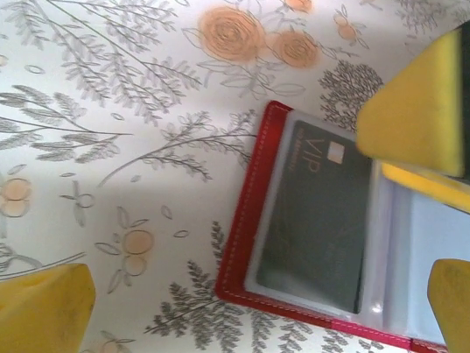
Question: If the camera were level and pointing due south, would the wallet be toward the east or west?
Options: east | west
Answer: west

Question: To tow the wallet toward the nearer side edge of the picture, do you pull it right?
Options: no | yes
Answer: yes

Question: Reading the photo left to right like a line of English text, do you come to the black credit card at [311, 260] after or before the photo's centre?
Options: before | after
Answer: after

